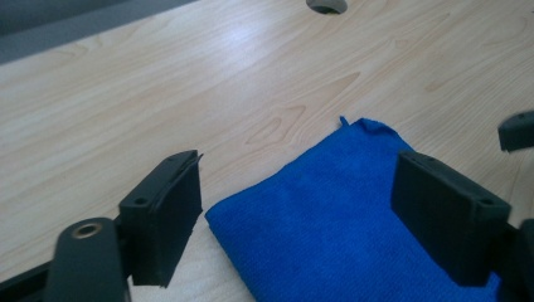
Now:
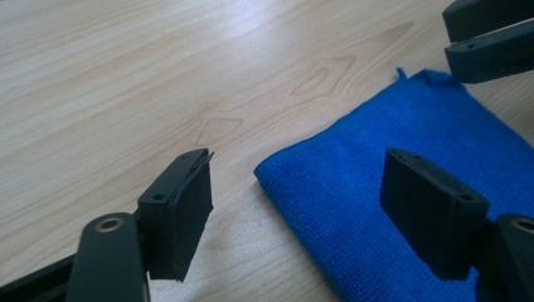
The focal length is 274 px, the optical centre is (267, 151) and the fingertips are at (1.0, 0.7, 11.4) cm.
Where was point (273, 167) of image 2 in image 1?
[219, 213]
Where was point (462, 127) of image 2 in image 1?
[393, 169]
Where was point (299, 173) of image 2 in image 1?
[240, 217]
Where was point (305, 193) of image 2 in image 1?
[244, 235]
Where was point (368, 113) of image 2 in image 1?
[311, 159]
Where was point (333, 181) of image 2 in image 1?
[272, 223]
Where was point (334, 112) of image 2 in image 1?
[283, 158]
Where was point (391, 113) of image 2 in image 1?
[330, 158]
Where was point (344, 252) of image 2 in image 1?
[273, 287]
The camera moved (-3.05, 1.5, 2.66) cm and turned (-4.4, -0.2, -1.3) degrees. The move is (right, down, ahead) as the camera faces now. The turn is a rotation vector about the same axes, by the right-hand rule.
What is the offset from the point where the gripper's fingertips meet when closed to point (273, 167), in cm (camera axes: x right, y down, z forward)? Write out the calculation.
Same point in image 1: (219, 213)
Lens distortion: small
Without the rotation = (219, 213) rotated by (4.4, 0.2, 1.3) degrees = (220, 190)
Parallax in x = 220 − 273 = -53 px
Pixels from centre = 220 − 267 = -47 px
Depth = (focal length × move right − pixels from centre × move ahead) ÷ parallax = (274 × (-3.05) − (-47) × 2.66) ÷ (-53) = (-835.7 − (-125.02)) ÷ (-53) = -710.68 ÷ (-53) = 13.4 cm
Right of the camera = (x − centre x) × depth ÷ focal length = (273 − 267) × 13.4 ÷ 274 = 0.3 cm
Down from the camera = (y − centre y) × depth ÷ focal length = (167 − 151) × 13.4 ÷ 274 = 0.8 cm
From the fingertips = (right, down, depth) − fingertips = (0.3, 0.8, 13.4) − (1.0, 0.7, 11.4) = (-0.7, 0.1, 2.0) cm
Between the fingers? no
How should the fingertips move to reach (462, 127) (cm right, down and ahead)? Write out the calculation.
Same point in image 1: (393, 169)
Lens distortion: small
Without the rotation = (393, 169) rotated by (4.4, 0.2, 1.3) degrees = (394, 151)
Parallax in x = 394 − 462 = -68 px
Pixels from centre = 394 − 267 = 127 px
Depth = (focal length × move right − pixels from centre × move ahead) ÷ parallax = (274 × (-3.05) − 127 × 2.66) ÷ (-68) = (-835.7 − 337.82) ÷ (-68) = -1173.52 ÷ (-68) = 17.3 cm
Right of the camera ≈ 12.5 cm
Down from the camera ≈ -1.5 cm
From the fingertips = (right, down, depth) − fingertips = (12.5, -1.5, 17.3) − (1.0, 0.7, 11.4) = (11.5, -2.2, 5.9) cm
Between the fingers? no
